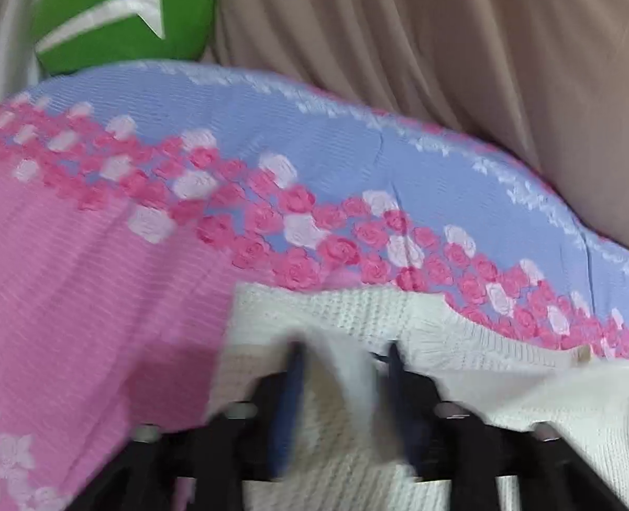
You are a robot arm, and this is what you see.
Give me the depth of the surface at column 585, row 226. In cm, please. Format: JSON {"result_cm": 40.8}
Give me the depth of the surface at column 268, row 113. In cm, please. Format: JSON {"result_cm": 32.0}
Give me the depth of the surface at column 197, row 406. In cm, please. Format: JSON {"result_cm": 14.8}
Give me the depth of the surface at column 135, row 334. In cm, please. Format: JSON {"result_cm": 16.3}
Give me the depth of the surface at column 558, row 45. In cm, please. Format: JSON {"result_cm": 26.5}
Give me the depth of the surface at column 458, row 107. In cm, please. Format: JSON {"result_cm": 42.8}
